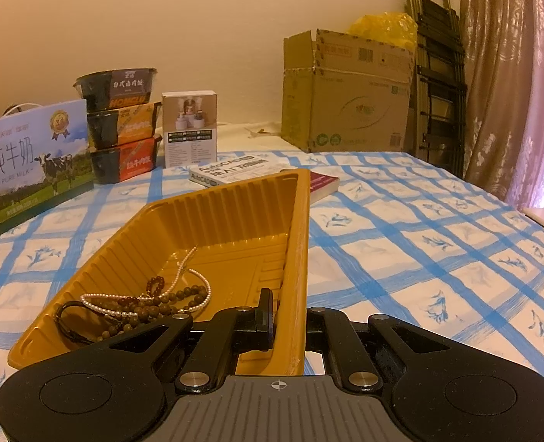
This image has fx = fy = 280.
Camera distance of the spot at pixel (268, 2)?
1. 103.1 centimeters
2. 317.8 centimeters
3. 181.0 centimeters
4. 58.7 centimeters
1
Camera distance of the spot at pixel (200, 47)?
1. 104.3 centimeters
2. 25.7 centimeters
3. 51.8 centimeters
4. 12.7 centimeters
1
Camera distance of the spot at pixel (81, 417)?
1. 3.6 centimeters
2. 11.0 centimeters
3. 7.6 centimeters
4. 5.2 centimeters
1
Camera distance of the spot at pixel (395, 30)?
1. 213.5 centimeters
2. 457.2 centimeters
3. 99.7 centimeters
3
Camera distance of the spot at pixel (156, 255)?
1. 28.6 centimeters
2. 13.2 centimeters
1
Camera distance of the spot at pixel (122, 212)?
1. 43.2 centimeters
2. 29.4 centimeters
1
